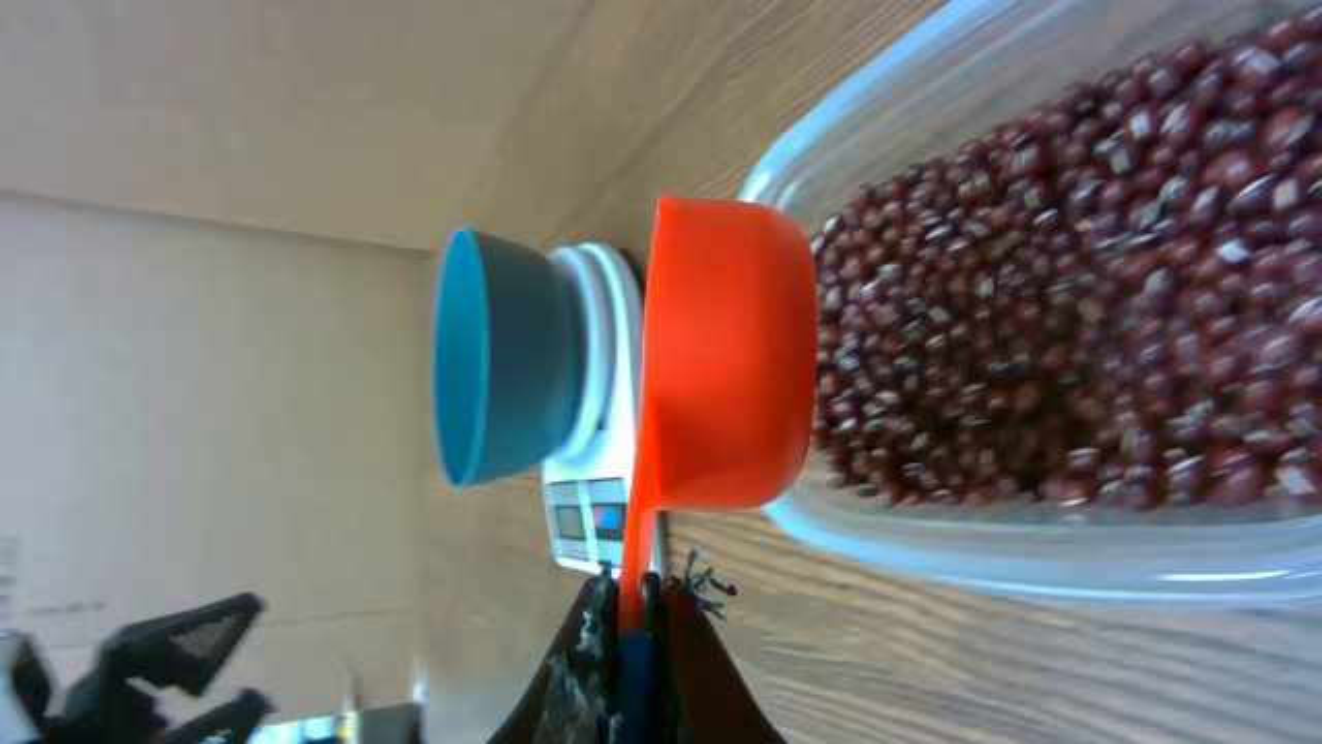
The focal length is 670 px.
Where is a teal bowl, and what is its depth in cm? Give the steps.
Pixel: (507, 350)
Opposite edges: (508, 242), (508, 474)
Apparent size = 474 - 242 = 232 px
Real size ≈ 13.7 cm
Depth = focal length × real size / apparent size = 670 × 13.7 / 232 = 39.6 cm
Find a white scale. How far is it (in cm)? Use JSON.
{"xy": [589, 466], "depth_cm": 43.7}
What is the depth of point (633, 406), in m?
0.390
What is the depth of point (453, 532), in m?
0.916
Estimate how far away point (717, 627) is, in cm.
33.9
